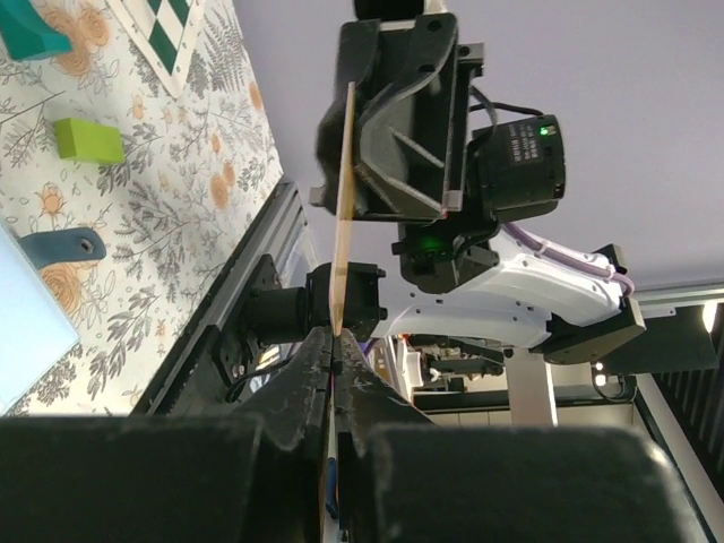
closer to viewer the surface at (575, 188) vs the surface at (379, 49) - The surface at (379, 49).
distance the surface at (575, 188) to the surface at (683, 257) - 22.7 cm.
the surface at (683, 257) depth - 80.0 cm.
closer: the surface at (721, 379) or the surface at (33, 215) - The surface at (33, 215).
the surface at (673, 286) distance to camera - 83.0 cm.
